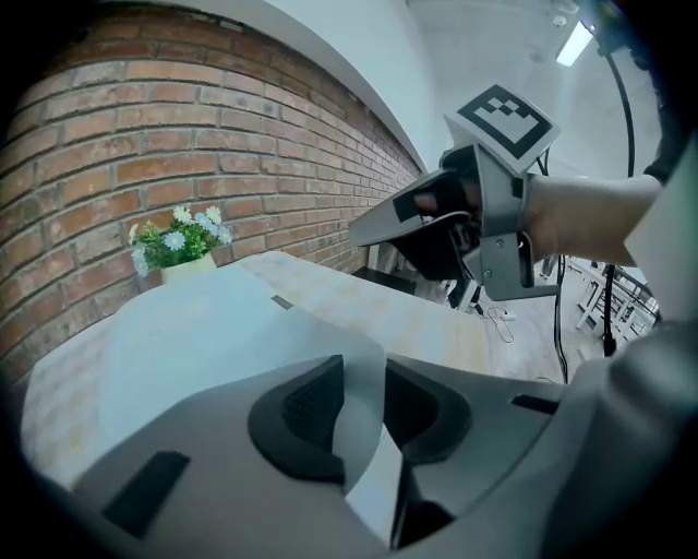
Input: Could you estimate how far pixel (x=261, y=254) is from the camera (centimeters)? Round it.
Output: It's about 47 centimeters away.
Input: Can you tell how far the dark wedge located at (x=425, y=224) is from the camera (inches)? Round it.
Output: It's about 4 inches away.
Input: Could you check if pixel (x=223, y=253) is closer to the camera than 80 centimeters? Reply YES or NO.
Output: YES
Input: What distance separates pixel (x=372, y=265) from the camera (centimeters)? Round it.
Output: It's about 123 centimeters away.
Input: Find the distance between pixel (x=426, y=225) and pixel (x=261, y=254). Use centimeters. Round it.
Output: It's about 49 centimeters.
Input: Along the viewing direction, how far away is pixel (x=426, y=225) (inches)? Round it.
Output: 4 inches or so.
